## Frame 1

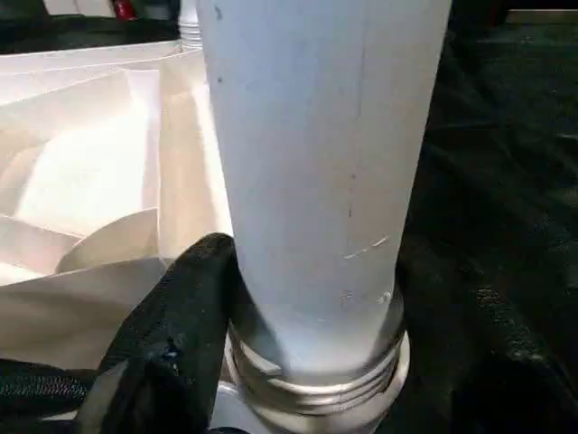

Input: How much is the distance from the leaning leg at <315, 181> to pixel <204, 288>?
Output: 35 millimetres
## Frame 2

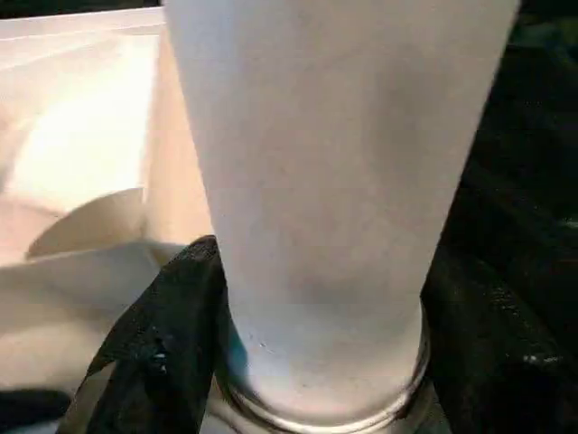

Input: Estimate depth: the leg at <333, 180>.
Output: 48 millimetres
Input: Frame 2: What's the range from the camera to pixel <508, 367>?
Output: 61 millimetres
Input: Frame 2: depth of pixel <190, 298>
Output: 74 millimetres
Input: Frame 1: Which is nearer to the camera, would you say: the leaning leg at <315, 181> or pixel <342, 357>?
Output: The leaning leg at <315, 181>
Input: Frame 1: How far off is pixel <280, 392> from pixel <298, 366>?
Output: 9 millimetres
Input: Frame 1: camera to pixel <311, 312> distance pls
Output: 68 millimetres
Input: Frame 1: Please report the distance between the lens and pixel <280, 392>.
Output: 78 millimetres
